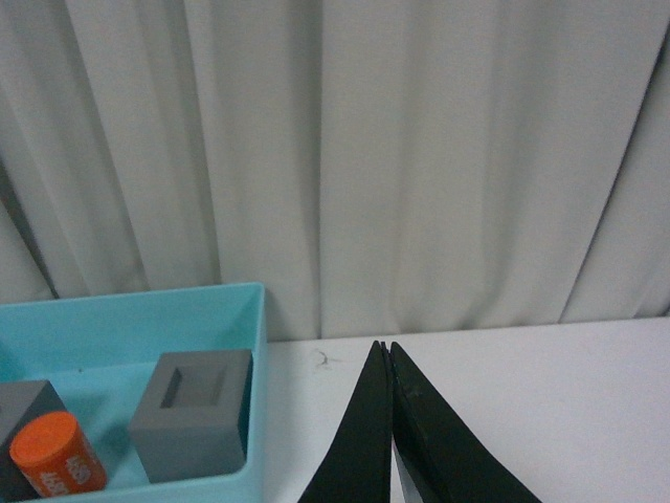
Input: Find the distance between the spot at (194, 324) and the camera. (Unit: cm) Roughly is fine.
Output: 49 cm
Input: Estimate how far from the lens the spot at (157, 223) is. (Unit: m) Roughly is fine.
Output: 0.43 m
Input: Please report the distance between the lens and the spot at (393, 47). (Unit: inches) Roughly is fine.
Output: 14 in
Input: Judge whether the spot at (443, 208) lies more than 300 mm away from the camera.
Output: yes
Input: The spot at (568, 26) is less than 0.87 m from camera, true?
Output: yes
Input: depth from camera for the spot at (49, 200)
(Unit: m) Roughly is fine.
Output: 0.42 m
